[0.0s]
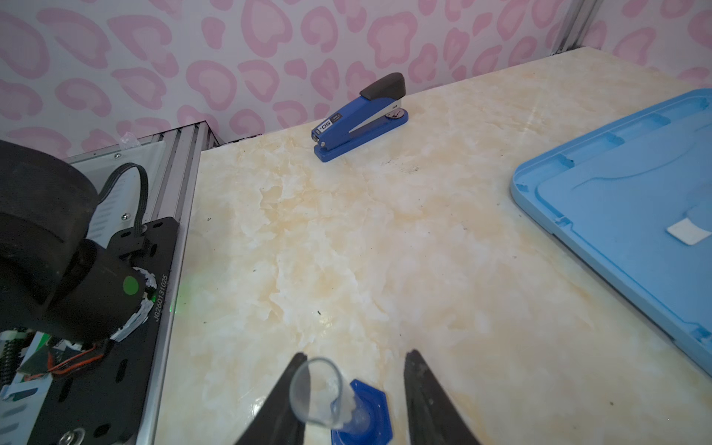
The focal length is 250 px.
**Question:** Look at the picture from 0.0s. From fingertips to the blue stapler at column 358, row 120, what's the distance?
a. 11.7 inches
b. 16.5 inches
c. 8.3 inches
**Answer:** a

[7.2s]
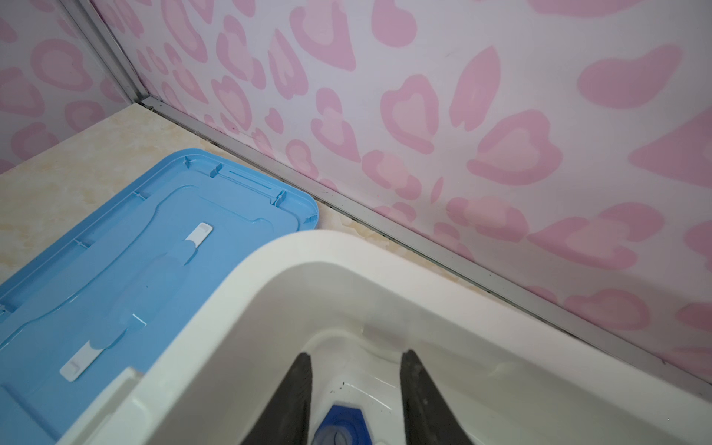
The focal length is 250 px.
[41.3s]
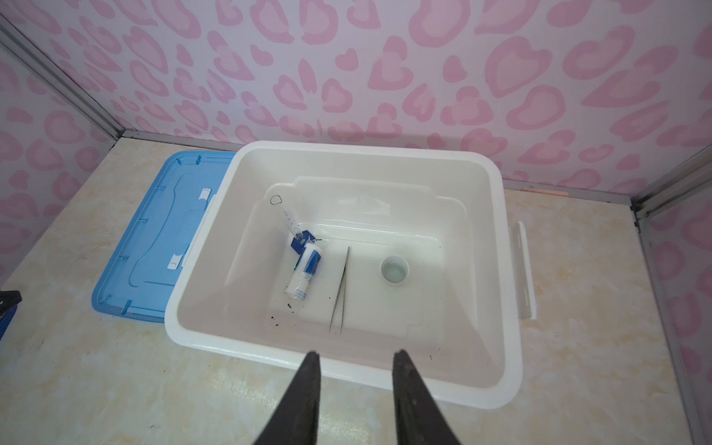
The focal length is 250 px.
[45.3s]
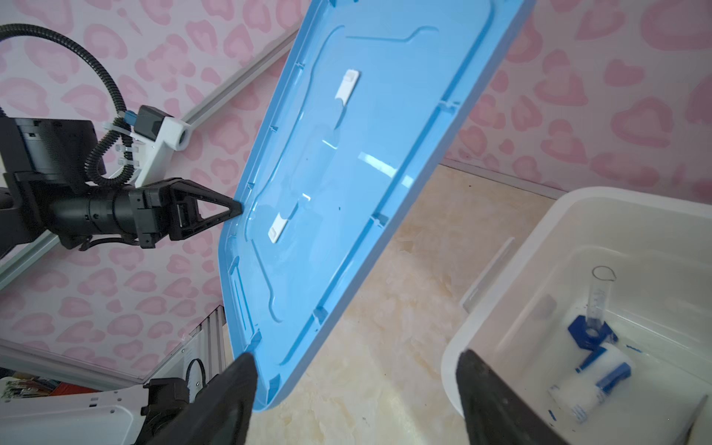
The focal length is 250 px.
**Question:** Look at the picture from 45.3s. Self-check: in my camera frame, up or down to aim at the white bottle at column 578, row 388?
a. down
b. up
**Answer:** a

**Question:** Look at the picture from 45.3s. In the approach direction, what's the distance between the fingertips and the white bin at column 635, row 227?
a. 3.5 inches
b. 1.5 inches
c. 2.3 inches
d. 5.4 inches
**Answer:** d

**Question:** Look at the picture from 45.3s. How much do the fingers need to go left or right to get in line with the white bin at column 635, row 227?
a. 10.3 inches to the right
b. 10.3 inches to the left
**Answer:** a

